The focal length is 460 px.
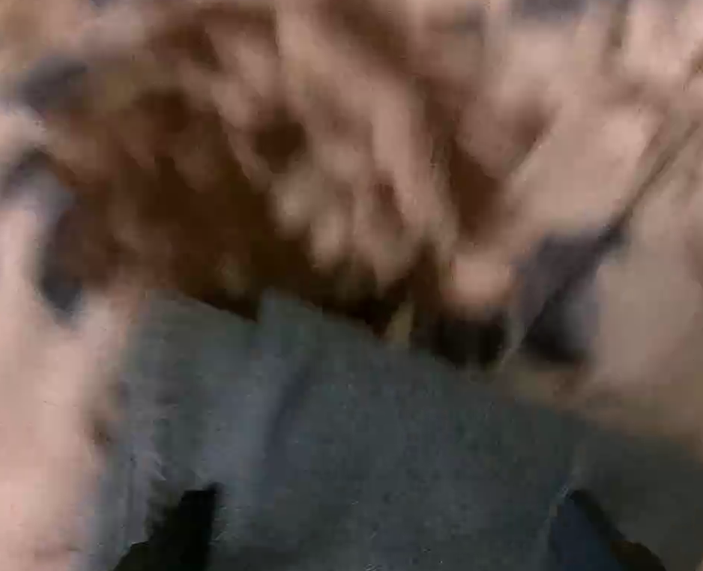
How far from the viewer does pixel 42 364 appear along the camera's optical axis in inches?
4.30

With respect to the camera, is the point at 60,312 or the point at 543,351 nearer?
the point at 60,312

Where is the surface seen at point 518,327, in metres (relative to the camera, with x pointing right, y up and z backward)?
(0.053, -0.013, -0.141)

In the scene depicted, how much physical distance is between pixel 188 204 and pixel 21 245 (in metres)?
0.05

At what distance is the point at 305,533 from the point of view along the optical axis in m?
0.12

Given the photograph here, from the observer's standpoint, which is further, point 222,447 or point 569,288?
point 569,288

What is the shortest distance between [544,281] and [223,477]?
11.8cm

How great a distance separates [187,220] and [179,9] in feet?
0.24

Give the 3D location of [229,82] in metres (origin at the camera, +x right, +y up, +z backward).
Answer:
(-0.037, 0.063, -0.129)

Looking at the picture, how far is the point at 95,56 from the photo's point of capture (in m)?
0.12

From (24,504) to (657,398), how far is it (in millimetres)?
231

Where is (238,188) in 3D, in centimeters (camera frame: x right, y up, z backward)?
(-3.2, 2.8, -12.8)

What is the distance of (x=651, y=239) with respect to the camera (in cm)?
15.3

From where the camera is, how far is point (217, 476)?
0.391 feet

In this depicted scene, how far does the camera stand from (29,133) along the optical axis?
0.11 m

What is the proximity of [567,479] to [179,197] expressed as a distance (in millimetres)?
146

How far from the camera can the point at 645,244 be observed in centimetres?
15.2

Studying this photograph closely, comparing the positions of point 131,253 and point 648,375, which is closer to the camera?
point 131,253

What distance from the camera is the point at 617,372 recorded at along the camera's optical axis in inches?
5.78

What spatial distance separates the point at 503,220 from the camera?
142mm

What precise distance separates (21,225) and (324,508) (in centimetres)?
12.4
